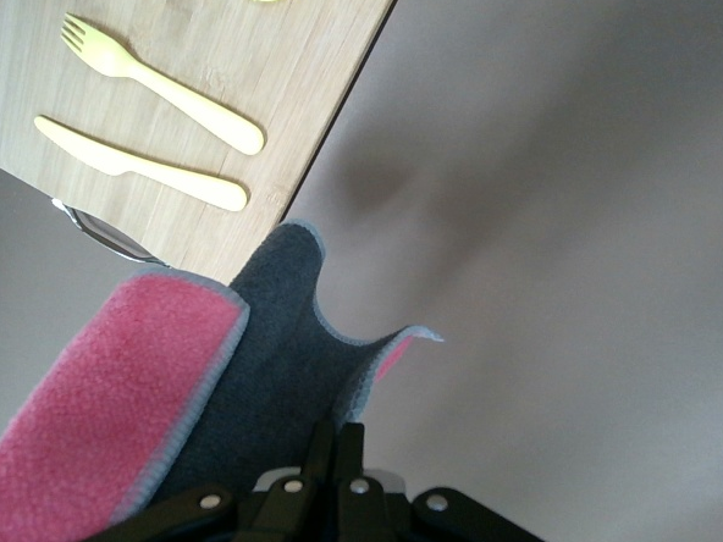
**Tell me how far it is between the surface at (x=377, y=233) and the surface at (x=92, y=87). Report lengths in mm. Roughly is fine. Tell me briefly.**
They're about 237 mm apart.

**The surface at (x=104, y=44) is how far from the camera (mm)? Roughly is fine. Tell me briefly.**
328 mm.

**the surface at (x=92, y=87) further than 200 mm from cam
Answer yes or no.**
Yes.

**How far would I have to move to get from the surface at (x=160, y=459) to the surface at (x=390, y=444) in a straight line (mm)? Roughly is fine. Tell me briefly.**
About 355 mm.

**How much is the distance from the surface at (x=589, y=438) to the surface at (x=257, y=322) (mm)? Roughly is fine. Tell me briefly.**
Roughly 363 mm.

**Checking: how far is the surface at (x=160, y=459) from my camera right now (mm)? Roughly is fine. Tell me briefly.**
Around 131 mm.

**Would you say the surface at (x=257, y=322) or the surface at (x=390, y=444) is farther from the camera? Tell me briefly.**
Farther: the surface at (x=390, y=444)

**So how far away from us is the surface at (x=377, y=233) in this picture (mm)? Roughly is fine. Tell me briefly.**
I'd say 370 mm.

